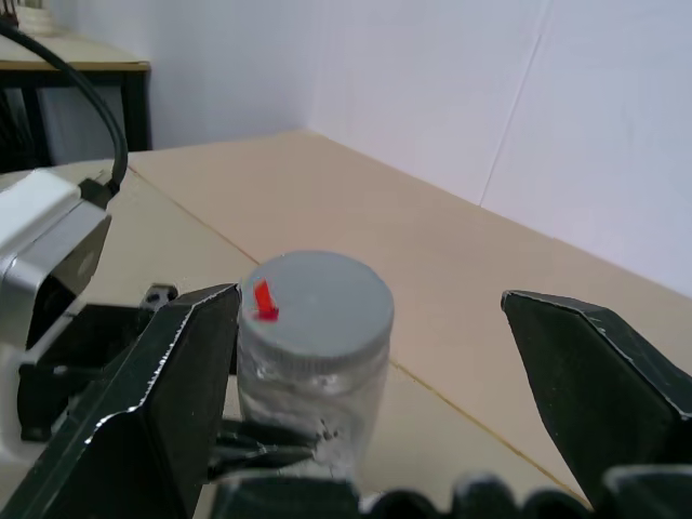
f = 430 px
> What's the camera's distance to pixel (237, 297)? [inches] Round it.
4 in
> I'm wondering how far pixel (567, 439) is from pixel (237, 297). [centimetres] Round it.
7 cm
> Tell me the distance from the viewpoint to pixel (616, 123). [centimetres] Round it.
56 cm
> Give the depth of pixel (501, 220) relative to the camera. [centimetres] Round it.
69 cm
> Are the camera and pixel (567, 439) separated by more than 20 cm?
no
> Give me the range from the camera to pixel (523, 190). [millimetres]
658 mm
